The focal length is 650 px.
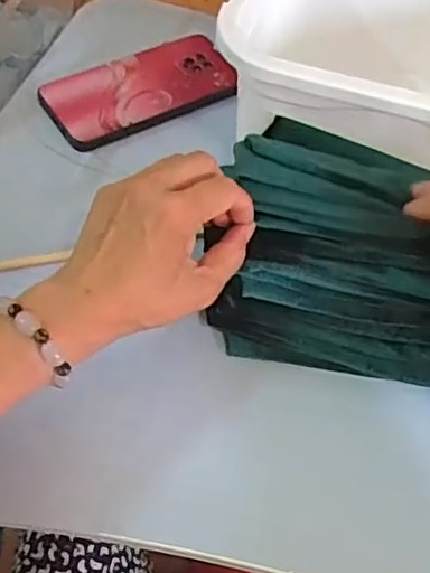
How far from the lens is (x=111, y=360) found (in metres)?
0.41

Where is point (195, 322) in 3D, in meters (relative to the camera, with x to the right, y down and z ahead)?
(-0.013, 0.024, 0.434)

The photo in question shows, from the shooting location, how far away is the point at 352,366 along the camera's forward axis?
40.5 centimetres

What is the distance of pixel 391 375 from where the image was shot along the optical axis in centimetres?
40.0

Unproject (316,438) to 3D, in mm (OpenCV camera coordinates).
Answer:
(65, 98, 413)

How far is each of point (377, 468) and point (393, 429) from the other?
28mm

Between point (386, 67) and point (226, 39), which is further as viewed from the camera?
point (386, 67)

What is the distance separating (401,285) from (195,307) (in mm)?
125

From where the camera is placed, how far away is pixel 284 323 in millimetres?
411

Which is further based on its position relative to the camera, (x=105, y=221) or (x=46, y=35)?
(x=46, y=35)

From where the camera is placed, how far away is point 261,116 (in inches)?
17.57

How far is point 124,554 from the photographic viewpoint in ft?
2.06

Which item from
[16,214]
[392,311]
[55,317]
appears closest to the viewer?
[55,317]

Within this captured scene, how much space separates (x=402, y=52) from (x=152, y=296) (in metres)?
0.34

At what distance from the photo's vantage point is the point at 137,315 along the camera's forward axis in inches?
14.12

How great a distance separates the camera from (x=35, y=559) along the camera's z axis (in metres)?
0.57

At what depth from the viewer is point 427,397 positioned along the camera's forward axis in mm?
419

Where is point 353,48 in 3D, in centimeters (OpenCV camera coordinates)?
(11.8, -20.2, 55.3)

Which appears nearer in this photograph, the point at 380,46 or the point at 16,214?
the point at 16,214

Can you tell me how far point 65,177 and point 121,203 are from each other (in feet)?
0.56

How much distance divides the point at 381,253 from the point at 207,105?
23.4 cm

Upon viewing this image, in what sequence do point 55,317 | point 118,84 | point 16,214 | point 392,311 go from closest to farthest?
1. point 55,317
2. point 392,311
3. point 16,214
4. point 118,84

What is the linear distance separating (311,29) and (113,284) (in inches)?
12.50
